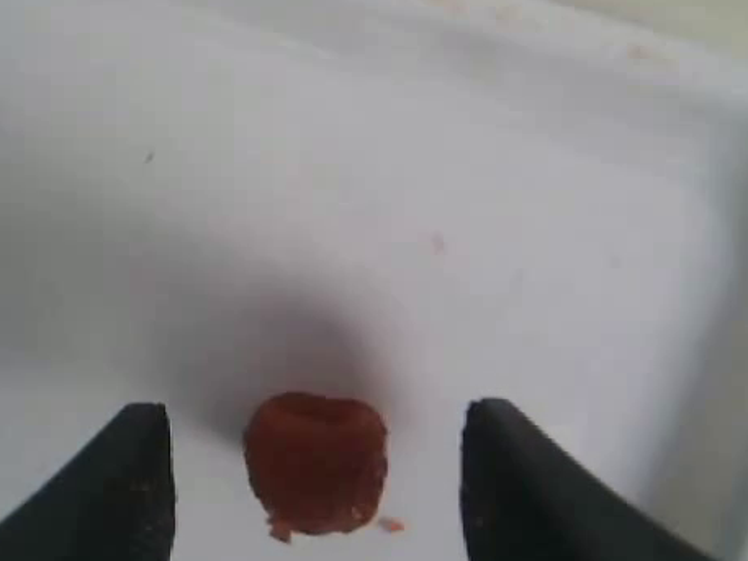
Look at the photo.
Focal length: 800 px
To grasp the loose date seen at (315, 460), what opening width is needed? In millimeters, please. 22 millimeters
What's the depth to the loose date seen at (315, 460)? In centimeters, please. 12.6 centimeters
